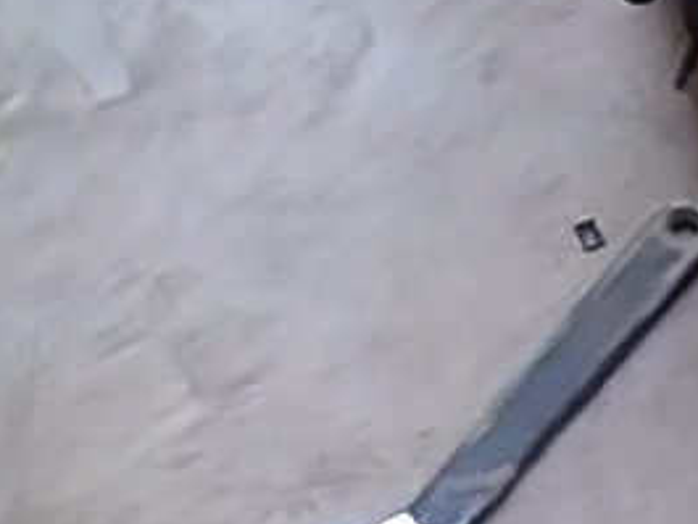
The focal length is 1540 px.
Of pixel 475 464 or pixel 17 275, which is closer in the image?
pixel 475 464

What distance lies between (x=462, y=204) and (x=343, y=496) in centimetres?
17.1

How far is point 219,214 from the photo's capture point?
2.534ft

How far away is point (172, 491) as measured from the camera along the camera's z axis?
27.19 inches

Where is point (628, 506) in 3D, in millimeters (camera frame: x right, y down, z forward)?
(120, 105, 653)

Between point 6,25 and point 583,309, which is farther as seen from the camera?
point 6,25

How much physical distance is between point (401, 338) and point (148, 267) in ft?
0.438

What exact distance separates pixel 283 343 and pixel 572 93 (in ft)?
0.680

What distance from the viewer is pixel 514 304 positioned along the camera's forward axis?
0.725 meters

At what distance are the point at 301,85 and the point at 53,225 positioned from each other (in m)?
0.149

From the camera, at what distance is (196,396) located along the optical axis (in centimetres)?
71.8

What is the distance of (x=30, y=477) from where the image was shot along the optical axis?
2.314 ft

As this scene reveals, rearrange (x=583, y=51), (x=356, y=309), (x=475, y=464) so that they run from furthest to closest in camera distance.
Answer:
(x=583, y=51) > (x=356, y=309) > (x=475, y=464)

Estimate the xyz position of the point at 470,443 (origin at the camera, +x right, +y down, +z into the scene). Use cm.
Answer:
(5.4, 8.0, 67.8)

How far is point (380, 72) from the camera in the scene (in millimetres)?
828

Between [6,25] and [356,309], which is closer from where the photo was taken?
[356,309]

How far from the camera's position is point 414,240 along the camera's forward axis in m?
0.756

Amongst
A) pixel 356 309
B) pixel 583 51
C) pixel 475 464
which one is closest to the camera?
pixel 475 464

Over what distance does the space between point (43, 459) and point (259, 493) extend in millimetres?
104

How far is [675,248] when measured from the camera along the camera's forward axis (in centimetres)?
71.7

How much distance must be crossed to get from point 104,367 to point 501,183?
0.214 m

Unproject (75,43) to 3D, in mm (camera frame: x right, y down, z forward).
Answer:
(-150, -120, 862)

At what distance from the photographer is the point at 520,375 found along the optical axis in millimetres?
698
